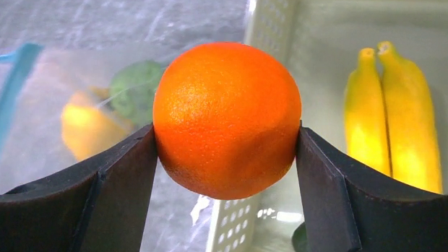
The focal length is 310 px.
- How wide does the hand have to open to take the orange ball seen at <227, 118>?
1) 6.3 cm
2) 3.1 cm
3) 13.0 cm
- 1
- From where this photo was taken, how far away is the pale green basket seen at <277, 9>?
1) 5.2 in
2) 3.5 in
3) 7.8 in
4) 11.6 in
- 4
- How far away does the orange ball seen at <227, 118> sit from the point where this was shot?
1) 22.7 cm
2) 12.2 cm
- 2
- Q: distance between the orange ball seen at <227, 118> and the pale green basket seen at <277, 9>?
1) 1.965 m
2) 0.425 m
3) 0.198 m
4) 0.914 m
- 3
